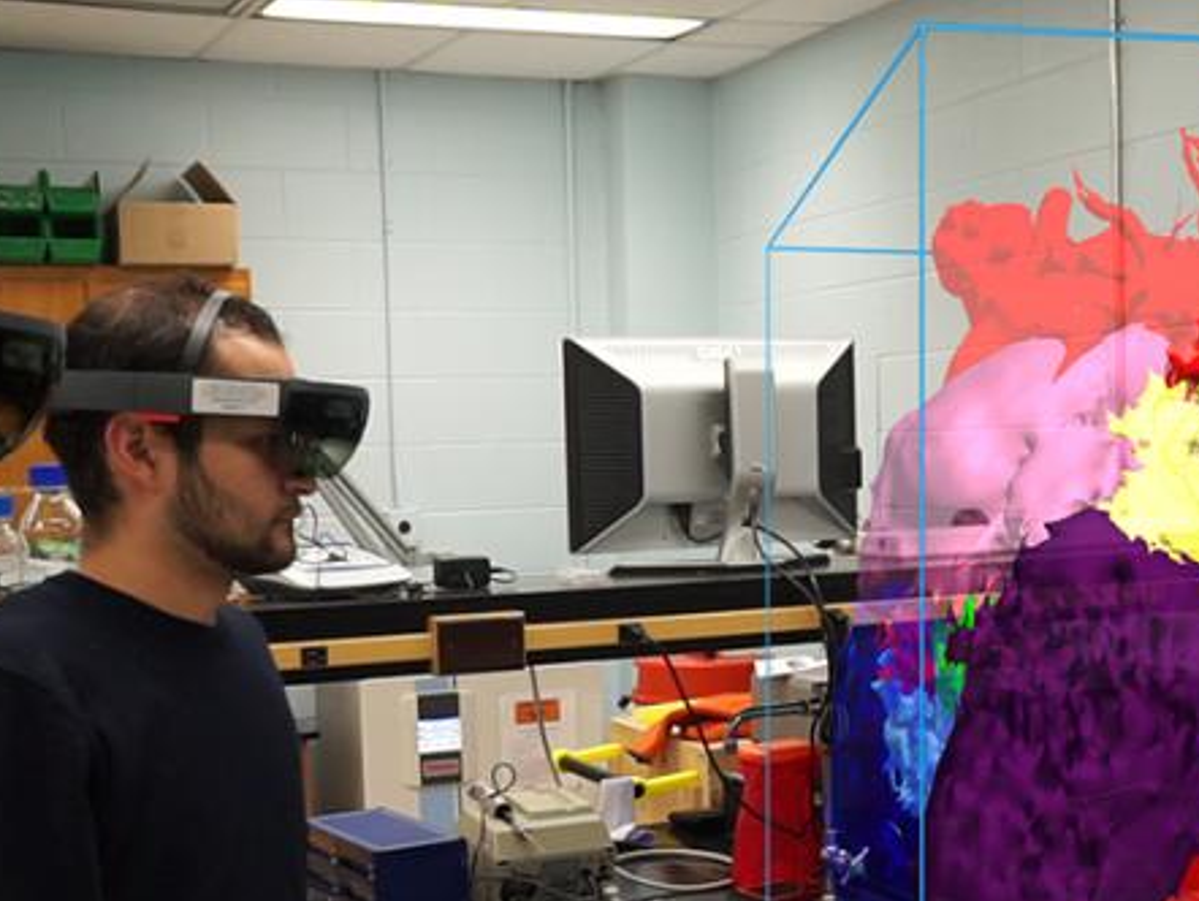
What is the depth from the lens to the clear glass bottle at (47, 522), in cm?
266.6
